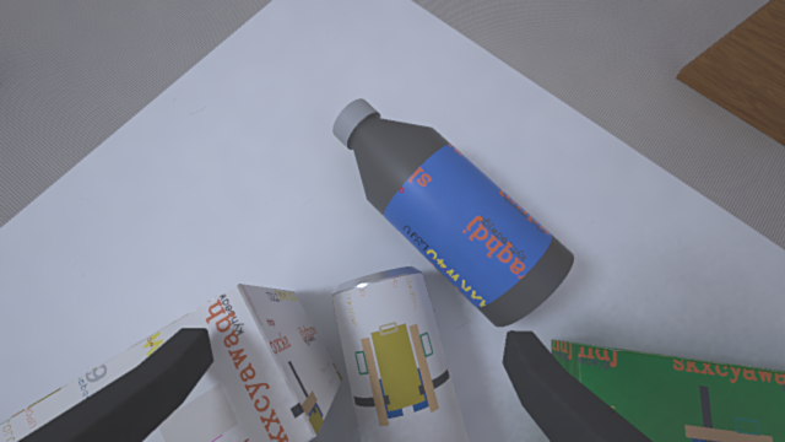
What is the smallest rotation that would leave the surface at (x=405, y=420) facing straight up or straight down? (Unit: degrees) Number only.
6
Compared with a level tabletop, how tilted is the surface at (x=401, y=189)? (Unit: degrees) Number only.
38
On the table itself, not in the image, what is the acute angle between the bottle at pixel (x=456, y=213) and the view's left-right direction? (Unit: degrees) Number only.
45
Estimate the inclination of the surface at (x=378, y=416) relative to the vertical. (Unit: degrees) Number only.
57
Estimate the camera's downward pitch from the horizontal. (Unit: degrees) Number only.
75
